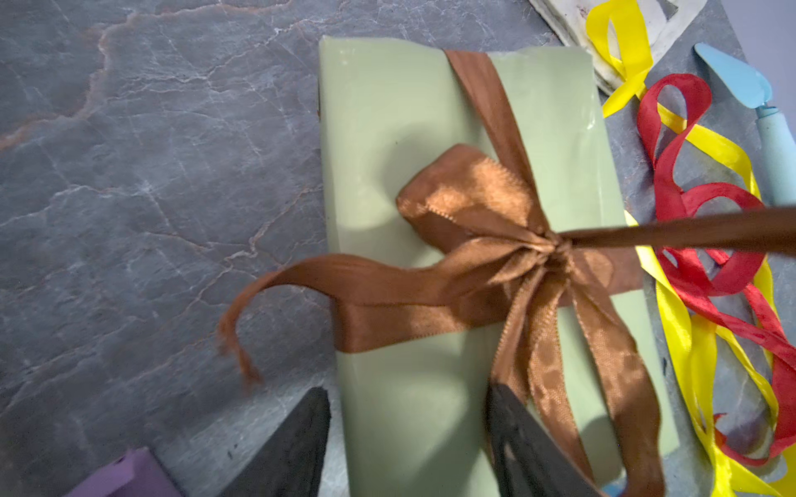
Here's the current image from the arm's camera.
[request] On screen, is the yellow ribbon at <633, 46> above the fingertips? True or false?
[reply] True.
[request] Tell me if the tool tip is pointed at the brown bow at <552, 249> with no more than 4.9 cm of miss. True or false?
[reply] False.
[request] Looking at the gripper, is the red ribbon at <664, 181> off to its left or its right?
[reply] Right.
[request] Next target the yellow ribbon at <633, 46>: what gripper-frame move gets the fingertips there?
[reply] 20.1 cm to the right, then 12.3 cm up, then 22.5 cm forward.
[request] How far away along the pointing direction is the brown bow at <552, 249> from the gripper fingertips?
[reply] About 2.6 cm.
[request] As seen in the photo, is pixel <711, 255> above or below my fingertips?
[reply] Above.
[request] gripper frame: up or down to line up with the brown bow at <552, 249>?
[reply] Up.
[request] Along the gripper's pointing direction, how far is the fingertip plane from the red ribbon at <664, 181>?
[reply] About 16.9 cm.
